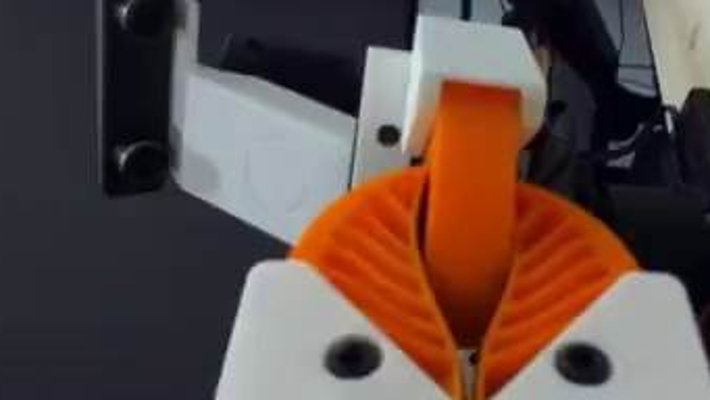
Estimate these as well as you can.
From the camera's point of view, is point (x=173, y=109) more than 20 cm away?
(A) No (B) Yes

B

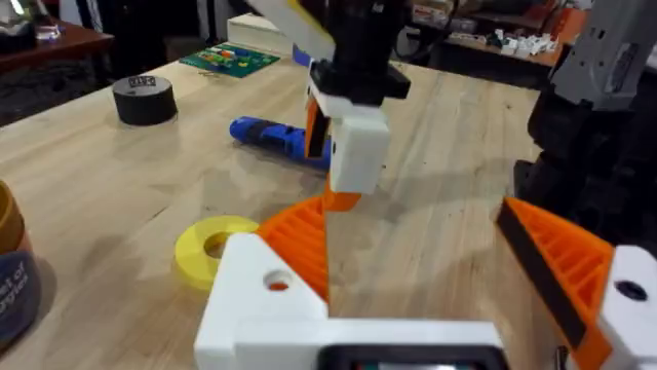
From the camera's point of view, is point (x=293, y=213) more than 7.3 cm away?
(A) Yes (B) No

A

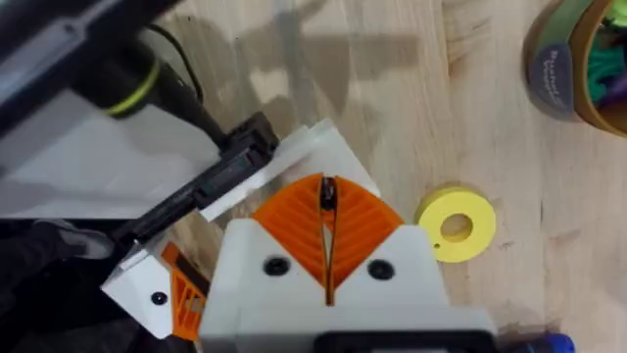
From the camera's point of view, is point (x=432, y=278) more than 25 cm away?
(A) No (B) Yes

A

